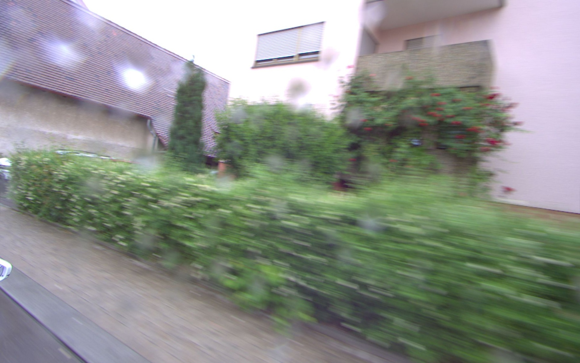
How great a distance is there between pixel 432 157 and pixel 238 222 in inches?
249

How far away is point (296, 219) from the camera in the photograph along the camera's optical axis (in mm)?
3003

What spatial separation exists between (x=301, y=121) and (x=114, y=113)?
12.1 metres

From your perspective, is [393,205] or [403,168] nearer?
[393,205]

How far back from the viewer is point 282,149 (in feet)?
23.3

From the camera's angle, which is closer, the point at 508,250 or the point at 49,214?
the point at 508,250

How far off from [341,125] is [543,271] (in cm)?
639

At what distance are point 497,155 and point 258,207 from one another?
7.16 metres

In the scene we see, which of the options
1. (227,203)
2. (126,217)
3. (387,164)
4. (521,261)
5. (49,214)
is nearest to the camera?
(521,261)

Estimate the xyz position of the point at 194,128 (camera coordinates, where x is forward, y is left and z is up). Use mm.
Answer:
(7343, 2376, 1442)

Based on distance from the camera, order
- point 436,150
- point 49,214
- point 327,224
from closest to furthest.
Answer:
point 327,224, point 49,214, point 436,150

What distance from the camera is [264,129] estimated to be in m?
7.49

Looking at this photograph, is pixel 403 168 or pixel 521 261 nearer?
pixel 521 261

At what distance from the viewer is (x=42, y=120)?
1266 cm

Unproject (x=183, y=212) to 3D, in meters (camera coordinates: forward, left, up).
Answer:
(3.89, 1.41, -0.29)

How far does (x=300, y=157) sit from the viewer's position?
730 centimetres

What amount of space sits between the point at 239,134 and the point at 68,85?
10.6m

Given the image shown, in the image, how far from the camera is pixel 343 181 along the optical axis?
10.3m

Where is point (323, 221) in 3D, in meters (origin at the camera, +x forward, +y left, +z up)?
(2.89, -0.32, -0.30)

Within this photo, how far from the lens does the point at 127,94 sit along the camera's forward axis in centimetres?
1561

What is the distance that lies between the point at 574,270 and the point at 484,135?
822 cm

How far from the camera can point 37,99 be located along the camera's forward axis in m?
12.5

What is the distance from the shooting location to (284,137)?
7.12 metres
